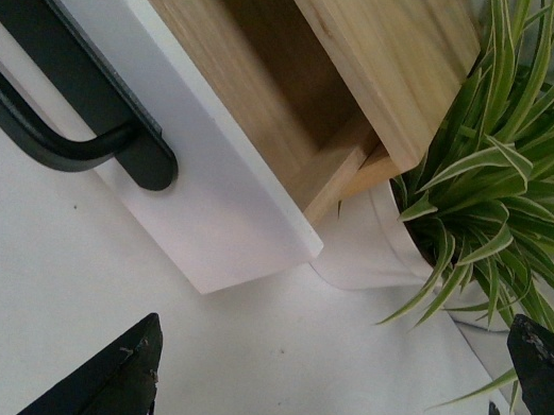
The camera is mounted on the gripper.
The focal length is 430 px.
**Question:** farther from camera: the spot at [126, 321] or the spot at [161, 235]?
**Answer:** spot at [126, 321]

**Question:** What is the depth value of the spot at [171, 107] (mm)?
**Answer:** 149

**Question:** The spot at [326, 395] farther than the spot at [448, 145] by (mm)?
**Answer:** 53

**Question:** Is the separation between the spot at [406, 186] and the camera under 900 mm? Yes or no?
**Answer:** yes

